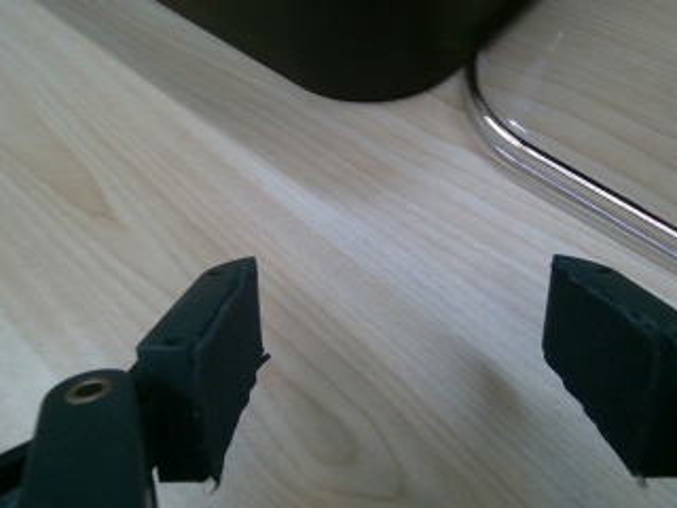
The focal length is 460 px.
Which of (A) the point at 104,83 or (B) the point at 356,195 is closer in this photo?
(B) the point at 356,195

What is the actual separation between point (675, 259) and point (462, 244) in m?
0.061

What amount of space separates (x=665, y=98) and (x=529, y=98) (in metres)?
0.048

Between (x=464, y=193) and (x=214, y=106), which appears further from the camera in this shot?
(x=214, y=106)

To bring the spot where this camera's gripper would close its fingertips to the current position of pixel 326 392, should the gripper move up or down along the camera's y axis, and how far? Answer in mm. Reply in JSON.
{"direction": "down", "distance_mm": 29}

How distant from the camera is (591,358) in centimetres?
7.7

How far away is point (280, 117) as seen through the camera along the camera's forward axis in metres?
0.164

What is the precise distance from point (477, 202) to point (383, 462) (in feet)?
0.263

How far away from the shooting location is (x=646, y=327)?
0.065 m

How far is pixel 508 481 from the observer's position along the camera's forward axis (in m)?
0.104

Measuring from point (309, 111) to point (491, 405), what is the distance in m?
0.114

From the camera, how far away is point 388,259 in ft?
0.441

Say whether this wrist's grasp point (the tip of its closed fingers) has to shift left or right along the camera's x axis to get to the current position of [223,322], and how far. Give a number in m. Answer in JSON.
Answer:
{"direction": "left", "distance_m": 0.033}

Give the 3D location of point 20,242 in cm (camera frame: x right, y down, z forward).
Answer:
(-9.8, -0.4, 14.6)

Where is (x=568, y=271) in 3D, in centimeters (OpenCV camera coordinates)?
(4.3, 0.3, 8.4)

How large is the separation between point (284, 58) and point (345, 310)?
0.094 m

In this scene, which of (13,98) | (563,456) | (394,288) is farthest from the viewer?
(13,98)

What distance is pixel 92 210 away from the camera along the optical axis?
0.492 feet

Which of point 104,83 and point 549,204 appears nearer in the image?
point 549,204

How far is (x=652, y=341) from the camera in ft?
0.207

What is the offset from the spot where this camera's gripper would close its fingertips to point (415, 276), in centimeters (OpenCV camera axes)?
(0.7, 0.0, 1.9)

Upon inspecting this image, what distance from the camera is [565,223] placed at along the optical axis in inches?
5.33

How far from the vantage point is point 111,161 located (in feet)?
0.524

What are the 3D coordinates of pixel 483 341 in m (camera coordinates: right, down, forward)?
(0.039, 0.023, 0.121)

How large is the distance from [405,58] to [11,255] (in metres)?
0.137

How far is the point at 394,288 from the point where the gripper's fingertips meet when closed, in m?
0.018

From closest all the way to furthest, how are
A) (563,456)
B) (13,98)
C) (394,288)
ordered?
(563,456)
(394,288)
(13,98)
